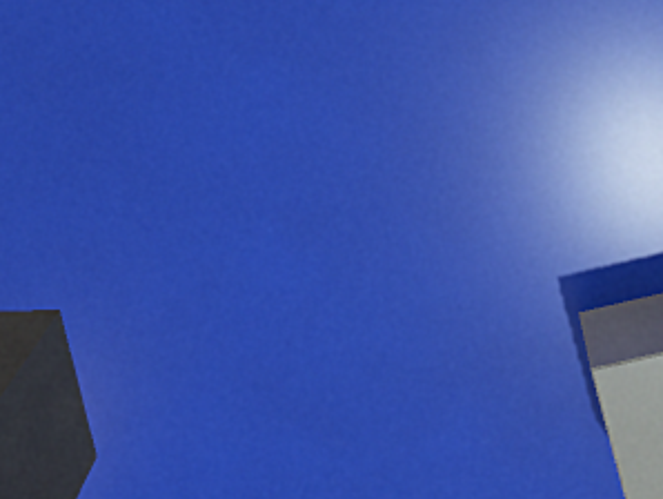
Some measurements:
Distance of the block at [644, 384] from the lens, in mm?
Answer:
242 mm from the camera.
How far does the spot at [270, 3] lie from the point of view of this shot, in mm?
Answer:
It's roughly 229 mm from the lens.
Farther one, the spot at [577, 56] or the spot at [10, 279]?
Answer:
I think the spot at [10, 279].
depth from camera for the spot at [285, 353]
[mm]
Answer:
I'd say 285 mm.
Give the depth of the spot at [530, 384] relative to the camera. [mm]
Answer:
Roughly 281 mm from the viewpoint.
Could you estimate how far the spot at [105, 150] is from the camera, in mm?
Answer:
Roughly 257 mm from the viewpoint.
